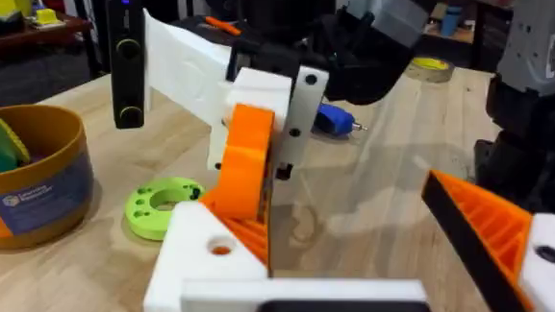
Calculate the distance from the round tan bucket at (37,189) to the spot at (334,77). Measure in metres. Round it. ~0.28 meters
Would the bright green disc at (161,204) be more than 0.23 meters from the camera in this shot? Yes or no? yes
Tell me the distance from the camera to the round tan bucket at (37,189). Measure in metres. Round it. ~0.30 meters
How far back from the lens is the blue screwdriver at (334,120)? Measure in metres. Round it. ~0.53 meters
